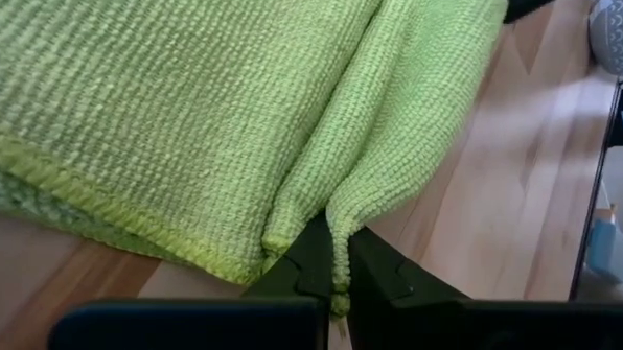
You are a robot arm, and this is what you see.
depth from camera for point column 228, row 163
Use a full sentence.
Seen from the camera, point column 228, row 163 lies at a depth of 99 millimetres.
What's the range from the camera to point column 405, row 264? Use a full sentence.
The estimated depth of point column 405, row 264 from the camera is 72 millimetres.
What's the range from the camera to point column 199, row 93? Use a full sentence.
Point column 199, row 93 has a depth from the camera of 95 millimetres.
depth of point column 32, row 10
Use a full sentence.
The depth at point column 32, row 10 is 73 millimetres.
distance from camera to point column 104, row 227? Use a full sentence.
Relative to the camera, point column 104, row 227 sits at a depth of 84 millimetres.
